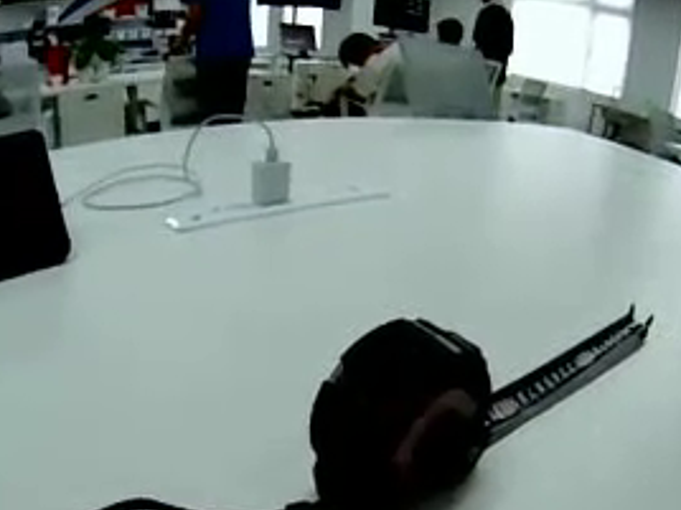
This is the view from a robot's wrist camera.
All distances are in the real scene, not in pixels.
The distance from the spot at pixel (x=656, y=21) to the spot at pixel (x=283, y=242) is 5.86 metres.
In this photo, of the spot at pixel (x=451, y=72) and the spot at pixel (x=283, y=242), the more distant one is the spot at pixel (x=451, y=72).
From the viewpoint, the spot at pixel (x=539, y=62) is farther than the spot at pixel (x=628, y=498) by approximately 5.62 metres.
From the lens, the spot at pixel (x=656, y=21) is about 4.63 metres away.
